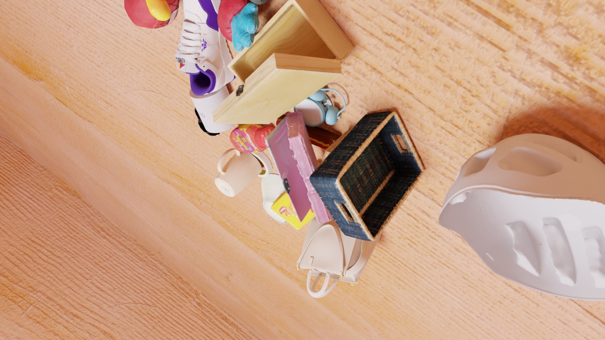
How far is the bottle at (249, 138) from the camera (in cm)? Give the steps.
Opposite edges: (230, 134), (269, 134)
Actual span ≈ 9.4 cm
Span in the image = 269 − 230 = 39 px
Focal length ≈ 430 px
Depth = focal length × actual span / span in the image = 430 × 9.4 / 39 = 103.6 cm
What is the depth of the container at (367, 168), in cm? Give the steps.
Opposite edges: (406, 128), (332, 218)
Actual span ≈ 20.2 cm
Span in the image = √((406 − 332)² + (218 − 128)²) = 117 px
Depth = focal length × actual span / span in the image = 430 × 20.2 / 117 = 74.2 cm
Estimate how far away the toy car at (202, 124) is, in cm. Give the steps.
Opposite edges: (194, 109), (218, 134)
Actual span ≈ 9.1 cm
Span in the image = √((218 − 194)² + (134 − 109)²) = 35 px
Depth = focal length × actual span / span in the image = 430 × 9.1 / 35 = 111.8 cm
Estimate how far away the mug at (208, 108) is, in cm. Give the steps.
Opposite edges: (211, 92), (218, 133)
Actual span ≈ 9.7 cm
Span in the image = √((218 − 211)² + (133 − 92)²) = 42 px
Depth = focal length × actual span / span in the image = 430 × 9.7 / 42 = 99.3 cm
